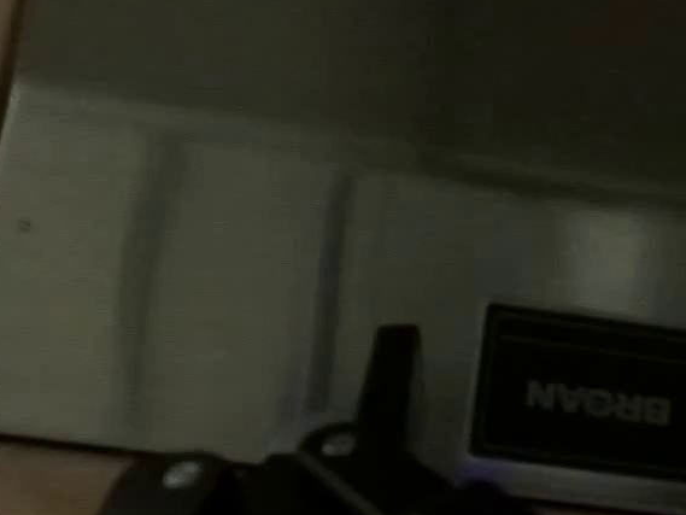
Prompt: Tell me the distance from the camera to the spot at pixel (204, 111). (Unit: centimeters) No need to be exact. Digits only.
Response: 18

Prompt: Which is closest to the camera between the black panel at (685, 402) and the spot at pixel (351, 425)?
Response: spot at pixel (351, 425)

Prompt: the depth at the spot at pixel (21, 484)? (Unit: centimeters) No need to be exact. Digits only.
Response: 17

